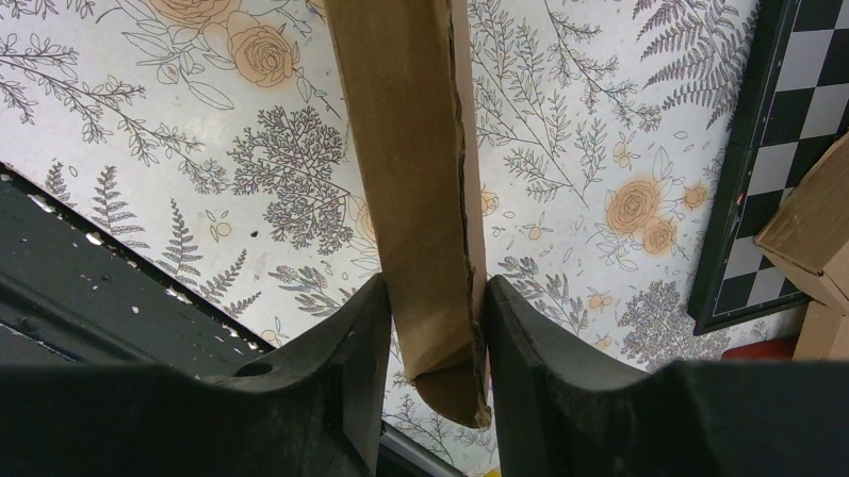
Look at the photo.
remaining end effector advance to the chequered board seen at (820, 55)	19.1cm.
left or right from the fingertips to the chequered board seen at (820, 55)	Right.
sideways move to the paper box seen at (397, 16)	Left by 0.9cm.
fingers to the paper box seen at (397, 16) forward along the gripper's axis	1.9cm.
